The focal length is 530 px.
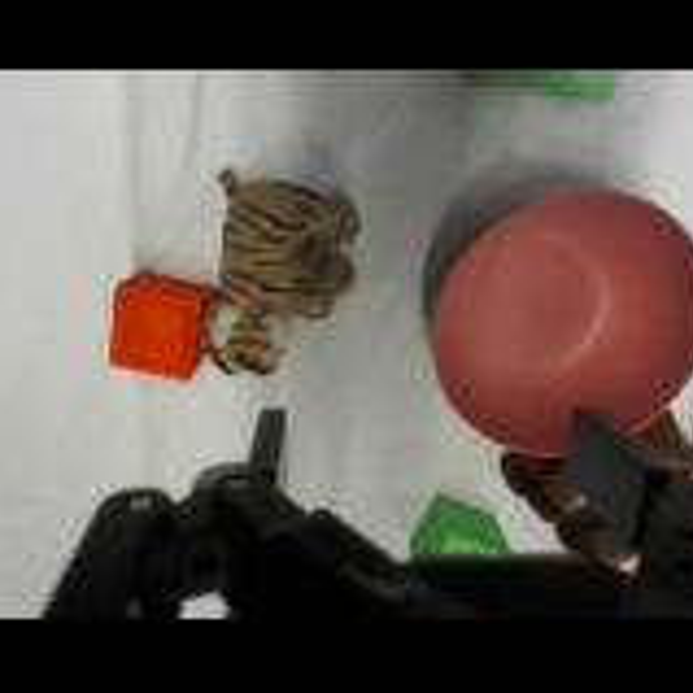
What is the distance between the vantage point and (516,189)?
0.372m

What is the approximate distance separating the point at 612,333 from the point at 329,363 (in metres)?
0.214

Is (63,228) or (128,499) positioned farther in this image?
(63,228)

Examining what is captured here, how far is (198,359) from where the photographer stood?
36.3 cm

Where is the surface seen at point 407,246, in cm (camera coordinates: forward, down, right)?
(38.3, -7.3, 4.4)

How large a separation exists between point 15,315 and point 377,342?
0.901 ft

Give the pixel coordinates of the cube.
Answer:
[459,529]

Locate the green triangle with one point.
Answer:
(538, 80)

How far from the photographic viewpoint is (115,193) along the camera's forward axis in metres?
0.368

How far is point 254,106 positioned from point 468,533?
35.6cm

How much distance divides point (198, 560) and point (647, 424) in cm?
36.7

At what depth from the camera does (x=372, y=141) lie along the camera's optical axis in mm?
360

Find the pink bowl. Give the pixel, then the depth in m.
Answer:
(573, 320), 0.399 m

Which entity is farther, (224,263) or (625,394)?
(625,394)

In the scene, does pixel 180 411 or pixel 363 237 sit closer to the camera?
pixel 363 237

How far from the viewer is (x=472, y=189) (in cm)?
37.2

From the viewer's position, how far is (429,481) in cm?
44.6

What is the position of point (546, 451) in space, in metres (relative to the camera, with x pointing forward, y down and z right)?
(0.371, 0.074, 0.140)

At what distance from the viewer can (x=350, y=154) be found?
1.191 feet

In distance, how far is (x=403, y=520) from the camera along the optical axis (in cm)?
45.8
